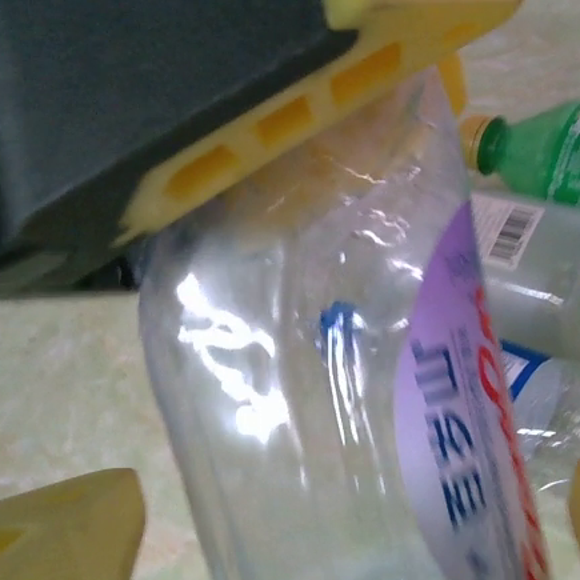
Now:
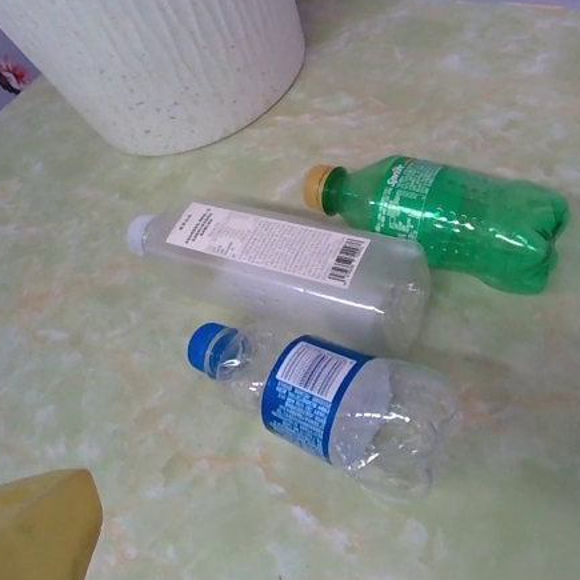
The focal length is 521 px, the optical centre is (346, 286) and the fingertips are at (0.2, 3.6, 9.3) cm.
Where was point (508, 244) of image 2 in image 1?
out of view
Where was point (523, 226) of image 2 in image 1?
out of view
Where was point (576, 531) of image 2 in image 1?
out of view
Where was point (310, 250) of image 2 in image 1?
[466, 220]
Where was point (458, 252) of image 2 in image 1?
out of view
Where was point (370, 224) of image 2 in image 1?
[540, 185]
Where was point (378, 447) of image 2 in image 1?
[556, 472]
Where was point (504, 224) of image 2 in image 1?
out of view
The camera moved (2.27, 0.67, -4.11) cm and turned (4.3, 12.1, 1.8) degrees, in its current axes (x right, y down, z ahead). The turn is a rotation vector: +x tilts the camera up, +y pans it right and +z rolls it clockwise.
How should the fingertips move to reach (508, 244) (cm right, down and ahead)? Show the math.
In image 1: out of view, so can't triangulate
Depth ≈ 26.9 cm
Right of the camera = (x - centre x) · depth / focal length = (508 - 346) · 26.9 / 521 = 8.4 cm
Down from the camera = (y - centre y) · depth / focal length = (244 - 286) · 26.9 / 521 = -2.2 cm
From the fingertips = (right, down, depth) - fingertips = (8.4, -2.2, 26.9) - (0.2, 3.6, 9.3) = (8.2, -5.8, 17.6) cm
Between the fingers? no
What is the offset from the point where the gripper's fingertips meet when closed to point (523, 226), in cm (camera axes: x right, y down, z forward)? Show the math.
In image 1: out of view, so can't triangulate
Depth ≈ 26.7 cm
Right of the camera = (x - centre x) · depth / focal length = (523 - 346) · 26.7 / 521 = 9.1 cm
Down from the camera = (y - centre y) · depth / focal length = (226 - 286) · 26.7 / 521 = -3.1 cm
From the fingertips = (right, down, depth) - fingertips = (9.1, -3.1, 26.7) - (0.2, 3.6, 9.3) = (8.9, -6.7, 17.4) cm
Between the fingers? no
